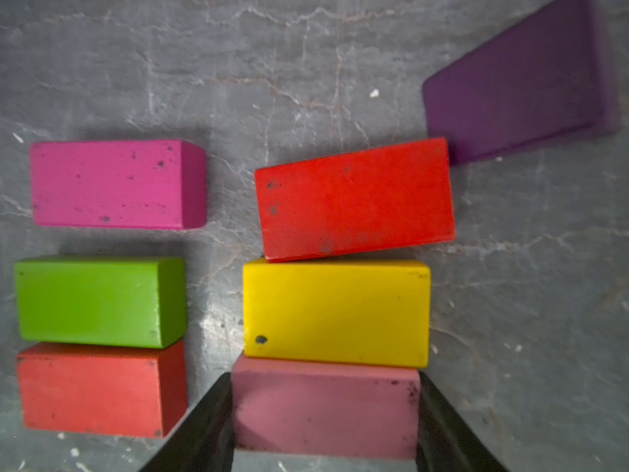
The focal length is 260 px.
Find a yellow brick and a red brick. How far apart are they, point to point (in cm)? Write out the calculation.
Yellow brick: at (337, 313), depth ≈ 8.4 cm
Red brick: at (355, 198), depth ≈ 8.2 cm
Difference across the image ≈ 3.4 cm
Depth difference = 8.4 − 8.2 = 0.2 cm
Total distance = √(difference across the image² + depth difference²) = √(3.4² + 0.2²) = 3.4 cm
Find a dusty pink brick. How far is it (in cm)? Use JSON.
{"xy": [325, 412], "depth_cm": 8.4}
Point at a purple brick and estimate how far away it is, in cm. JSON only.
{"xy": [517, 82], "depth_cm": 7.0}
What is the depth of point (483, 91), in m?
0.076
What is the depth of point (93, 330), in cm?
9.7
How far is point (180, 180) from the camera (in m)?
0.088
